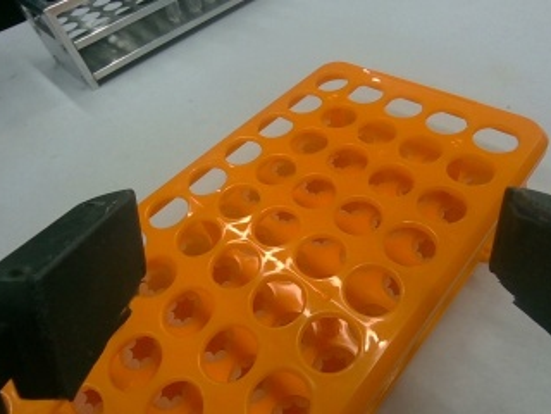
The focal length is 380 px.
Operator: If you stretched a string from the orange rack located at (331, 226) straight to pixel (66, 288), how long would it be?
Robot: 9.6 cm
Operator: Going by depth from the camera, is pixel (66, 288) the nearer one relative to pixel (415, 187)? Return a boolean.
Robot: true
Operator: What's the camera depth reading for pixel (107, 116)?
Robot: 31.9 cm
Operator: What's the length of the vector from pixel (2, 109) to pixel (415, 187)?
Robot: 38.7 cm
Operator: Looking at this photo, is the orange rack located at (331, 226) farther from the camera than pixel (2, 109)? Return a boolean.
Robot: false
Operator: what's the gap in depth from pixel (212, 90) to pixel (24, 83)
Robot: 7.2 cm
Operator: Depth of pixel (245, 237) from the viewer?
Robot: 14.7 cm
